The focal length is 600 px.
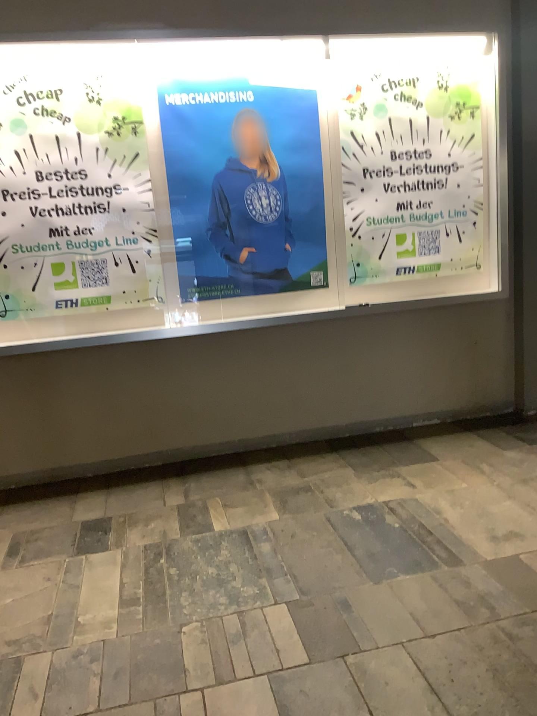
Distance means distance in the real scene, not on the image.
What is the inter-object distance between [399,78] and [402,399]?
1.82 metres

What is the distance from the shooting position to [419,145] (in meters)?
3.33

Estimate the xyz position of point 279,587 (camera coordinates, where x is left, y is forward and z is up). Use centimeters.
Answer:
(-4, 206, -82)

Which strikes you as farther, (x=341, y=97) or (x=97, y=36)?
(x=341, y=97)

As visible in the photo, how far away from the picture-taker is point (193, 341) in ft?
10.8

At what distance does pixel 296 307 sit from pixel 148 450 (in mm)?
1148

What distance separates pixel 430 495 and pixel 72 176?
2.30m

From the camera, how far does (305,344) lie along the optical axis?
11.3 feet

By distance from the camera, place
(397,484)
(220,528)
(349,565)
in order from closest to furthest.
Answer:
(349,565), (220,528), (397,484)

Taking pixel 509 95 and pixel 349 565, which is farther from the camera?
pixel 509 95

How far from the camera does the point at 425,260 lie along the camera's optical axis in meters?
3.45

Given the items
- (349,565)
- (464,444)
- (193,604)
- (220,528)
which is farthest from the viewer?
(464,444)

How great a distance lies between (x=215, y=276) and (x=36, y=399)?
1.15 m

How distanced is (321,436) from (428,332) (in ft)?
2.92

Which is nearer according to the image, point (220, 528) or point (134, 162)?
point (220, 528)

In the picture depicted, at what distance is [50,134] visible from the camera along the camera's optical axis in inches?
115

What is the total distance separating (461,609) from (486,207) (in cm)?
237

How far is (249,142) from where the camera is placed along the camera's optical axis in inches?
123

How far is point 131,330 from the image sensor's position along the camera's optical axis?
311 centimetres

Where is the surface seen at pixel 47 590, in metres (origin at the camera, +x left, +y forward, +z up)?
(0.80, 2.17, -0.87)

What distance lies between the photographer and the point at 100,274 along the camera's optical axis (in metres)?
3.08

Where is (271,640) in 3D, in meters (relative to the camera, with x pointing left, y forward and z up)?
(-0.01, 1.79, -0.87)

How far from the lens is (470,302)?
358 centimetres
